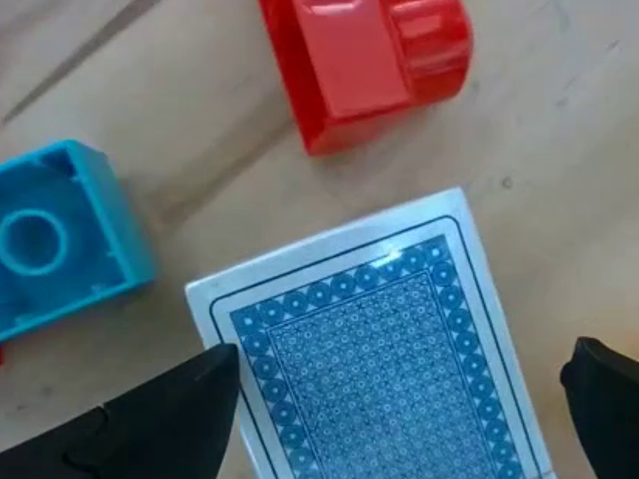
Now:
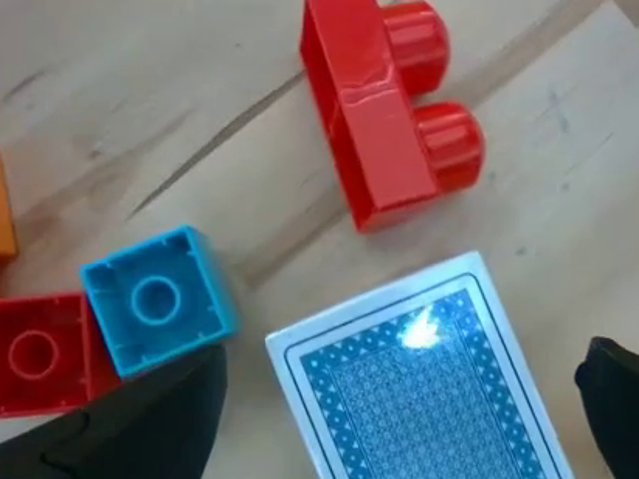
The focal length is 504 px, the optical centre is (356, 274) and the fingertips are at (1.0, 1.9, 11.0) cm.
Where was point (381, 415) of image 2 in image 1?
[329, 387]
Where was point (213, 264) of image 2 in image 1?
[111, 193]
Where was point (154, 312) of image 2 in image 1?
[30, 258]
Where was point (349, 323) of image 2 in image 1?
[295, 272]
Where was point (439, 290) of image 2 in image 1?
[410, 235]
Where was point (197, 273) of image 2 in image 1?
[88, 206]
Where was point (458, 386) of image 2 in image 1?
[426, 354]
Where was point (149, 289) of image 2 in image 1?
[21, 226]
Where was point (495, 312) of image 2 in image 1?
[476, 264]
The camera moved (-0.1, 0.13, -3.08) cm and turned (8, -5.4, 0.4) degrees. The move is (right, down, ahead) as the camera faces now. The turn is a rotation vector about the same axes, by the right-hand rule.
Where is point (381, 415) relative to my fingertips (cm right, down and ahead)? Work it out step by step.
In image 1: (329, 387)
Lens distortion: small
Corrected for the turn = (329, 387) rotated by (-8, 5.4, -0.4) degrees = (378, 464)
Parallax in y = 464 - 415 = 49 px
Pixels from centre = 464 - 274 = 190 px
Depth = (focal length × move down - pixels from centre × move ahead) / parallax = (504 × 0.13 - 190 × (-3.08)) / 49 = (65.52 - (-585.2)) / 49 = 650.72 / 49 = 13.3 cm
Right of the camera = (x - centre x) × depth / focal length = (381 - 356) × 13.3 / 504 = 0.7 cm
Down from the camera = (y - centre y) × depth / focal length = (415 - 274) × 13.3 / 504 = 3.7 cm
From the fingertips = (right, down, depth) - fingertips = (0.7, 3.7, 13.3) - (1.0, 1.9, 11.0) = (-0.3, 1.8, 2.3) cm
Between the fingers? no
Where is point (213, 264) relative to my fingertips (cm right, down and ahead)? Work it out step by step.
In image 1: (111, 193)
Lens distortion: small
Corrected for the turn = (111, 193) rotated by (-8, 5.4, -0.4) degrees = (170, 267)
Parallax in x = 170 - 213 = -43 px
Pixels from centre = 170 - 356 = -186 px
Depth = (focal length × move right - pixels from centre × move ahead) / parallax = (504 × (-0.1) - (-186) × (-3.08)) / (-43) = (-50.4 - 572.88) / (-43) = -623.28 / (-43) = 14.5 cm
Right of the camera = (x - centre x) × depth / focal length = (213 - 356) × 14.5 / 504 = -4.1 cm
Down from the camera = (y - centre y) × depth / focal length = (264 - 274) × 14.5 / 504 = -0.3 cm
From the fingertips = (right, down, depth) - fingertips = (-4.1, -0.3, 14.5) - (1.0, 1.9, 11.0) = (-5.1, -2.2, 3.5) cm
Between the fingers? no
